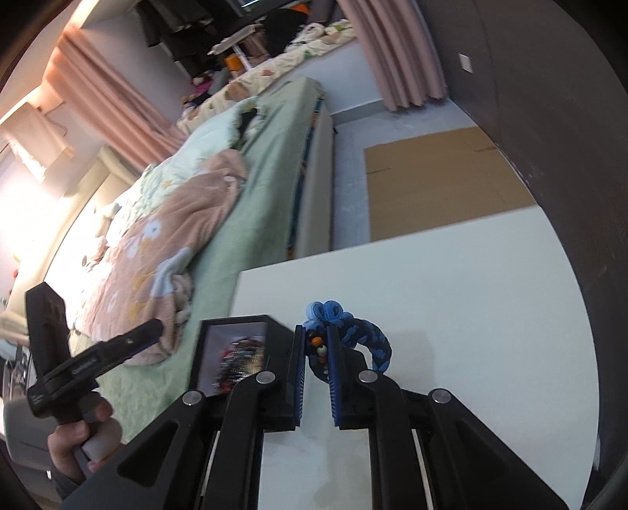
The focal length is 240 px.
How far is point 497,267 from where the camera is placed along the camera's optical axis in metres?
0.198

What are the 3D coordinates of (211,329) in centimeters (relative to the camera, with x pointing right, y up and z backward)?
(-12.9, -7.6, -27.8)

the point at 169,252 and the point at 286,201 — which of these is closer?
the point at 169,252

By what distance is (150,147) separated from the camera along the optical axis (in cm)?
156.5

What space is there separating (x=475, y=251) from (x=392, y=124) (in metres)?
1.379

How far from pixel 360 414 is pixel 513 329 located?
0.643 ft

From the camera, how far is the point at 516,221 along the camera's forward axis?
0.670ft

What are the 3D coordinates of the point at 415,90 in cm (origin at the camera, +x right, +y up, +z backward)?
(61.3, 108.0, -106.9)

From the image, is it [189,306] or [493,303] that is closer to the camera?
[493,303]

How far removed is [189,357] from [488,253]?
441 mm

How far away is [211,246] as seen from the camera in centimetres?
48.4

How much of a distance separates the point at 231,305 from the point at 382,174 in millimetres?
950

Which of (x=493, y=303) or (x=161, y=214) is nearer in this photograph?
(x=493, y=303)

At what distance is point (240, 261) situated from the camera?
417mm

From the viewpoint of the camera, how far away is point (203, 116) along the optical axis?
57.36 inches

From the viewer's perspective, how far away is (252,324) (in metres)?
0.255

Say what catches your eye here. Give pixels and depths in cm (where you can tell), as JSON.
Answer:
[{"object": "box", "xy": [236, 353], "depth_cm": 25.8}, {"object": "blue braided bracelet", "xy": [361, 337]}]

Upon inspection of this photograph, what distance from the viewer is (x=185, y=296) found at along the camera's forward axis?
402mm
